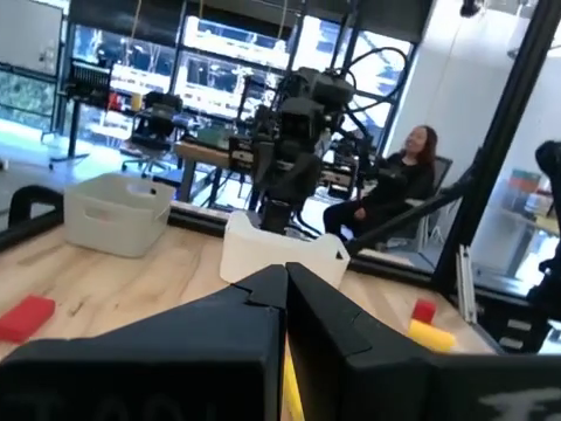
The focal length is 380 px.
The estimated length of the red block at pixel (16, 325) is 6.1 cm.
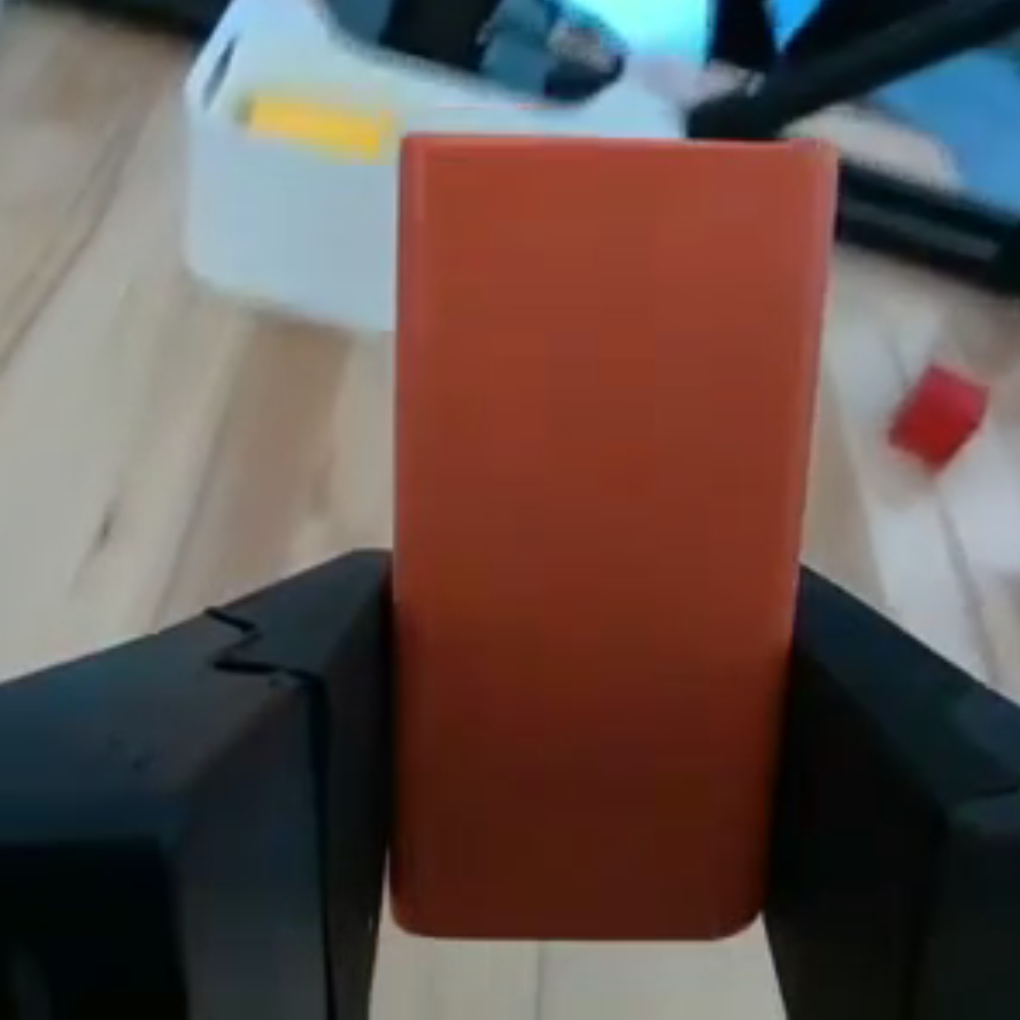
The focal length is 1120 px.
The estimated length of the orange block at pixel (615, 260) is 6.4 cm.
